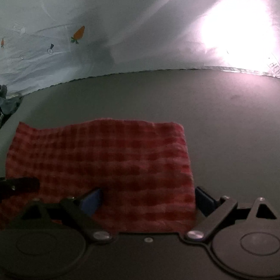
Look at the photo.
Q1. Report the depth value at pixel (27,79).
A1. ~55.6 centimeters

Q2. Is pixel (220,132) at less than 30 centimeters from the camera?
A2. Yes

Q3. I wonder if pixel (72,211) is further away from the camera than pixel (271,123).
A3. No

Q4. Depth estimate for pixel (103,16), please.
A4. ~33.8 centimeters

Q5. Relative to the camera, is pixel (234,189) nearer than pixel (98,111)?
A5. Yes

